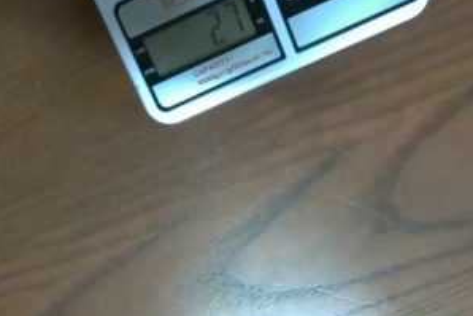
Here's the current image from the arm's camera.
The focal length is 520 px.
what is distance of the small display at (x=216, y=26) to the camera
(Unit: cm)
roughly 24.8 cm

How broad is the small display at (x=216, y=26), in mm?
roughly 21 mm

